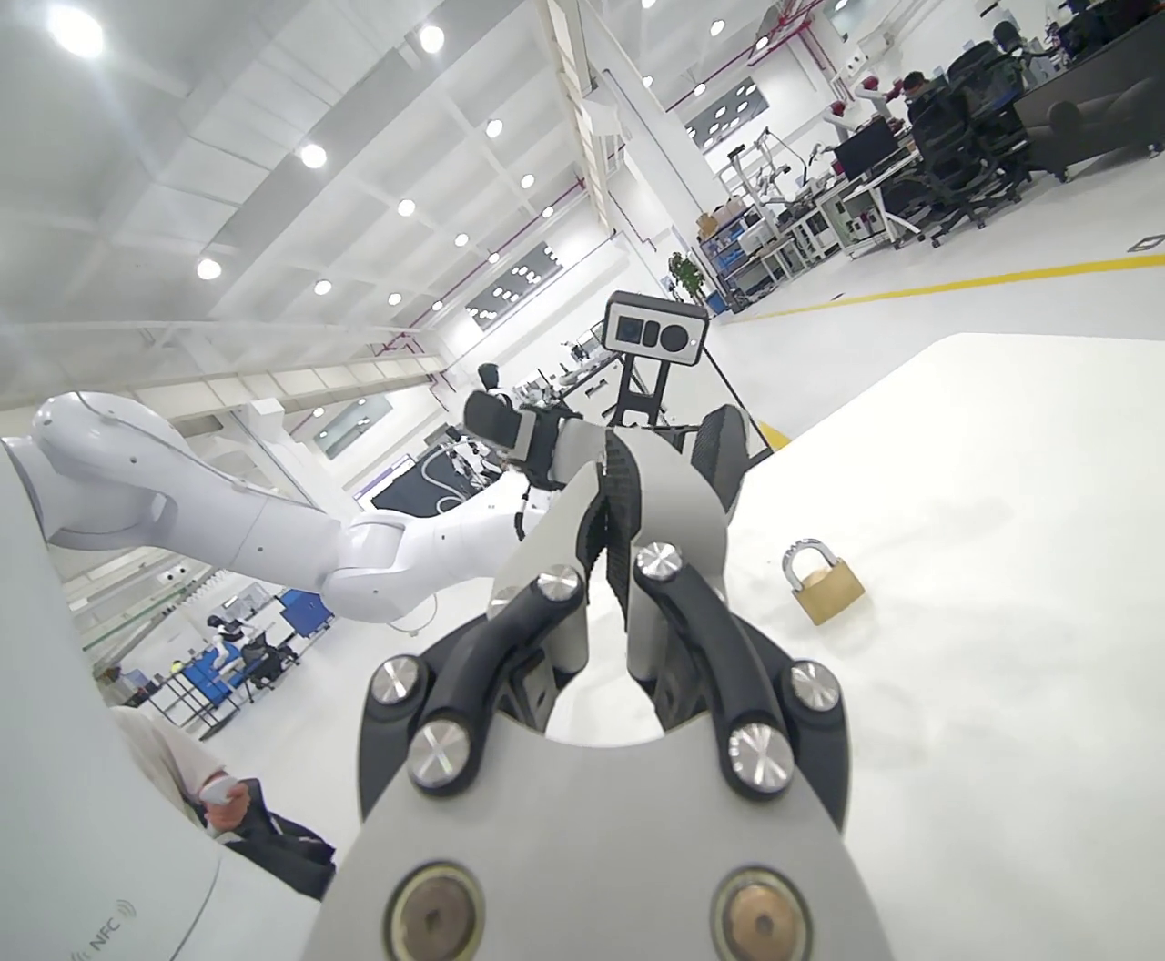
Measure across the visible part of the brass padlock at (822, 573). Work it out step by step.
True size ≈ 4.2 cm
Endpoints: (794, 594), (842, 560)
Size in pixels = √((842 − 794)² + (594 − 560)²) = 59 px
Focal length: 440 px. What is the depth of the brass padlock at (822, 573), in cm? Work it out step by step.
Depth = focal length × true size / size in pixels = 440 × 4.2 / 59 = 31.3 cm
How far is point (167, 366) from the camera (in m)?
3.876
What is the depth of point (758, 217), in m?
5.225
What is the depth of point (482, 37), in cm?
315.9
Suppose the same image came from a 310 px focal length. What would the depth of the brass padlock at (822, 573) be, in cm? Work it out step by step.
Depth = focal length × true size / size in pixels = 310 × 4.2 / 59 = 22.1 cm
